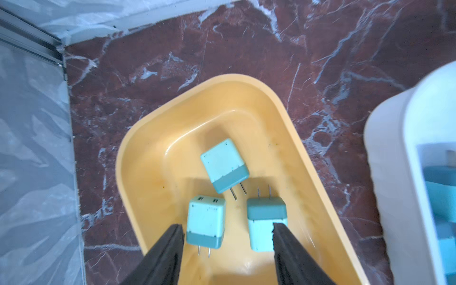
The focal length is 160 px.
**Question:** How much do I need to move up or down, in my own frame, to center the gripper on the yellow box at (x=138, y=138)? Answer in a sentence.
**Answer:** To line the gripper up with the yellow box at (x=138, y=138) in its own frame, it must move 0.8 inches up.

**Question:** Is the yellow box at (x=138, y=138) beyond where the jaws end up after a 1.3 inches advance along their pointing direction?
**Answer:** yes

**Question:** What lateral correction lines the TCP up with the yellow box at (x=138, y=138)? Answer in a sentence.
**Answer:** Compared with the fingertips, the yellow box at (x=138, y=138) sits off to the side by 3.4 inches left.

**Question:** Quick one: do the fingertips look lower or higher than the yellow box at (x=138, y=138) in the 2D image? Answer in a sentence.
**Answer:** The fingertips are lower in the 2D image.

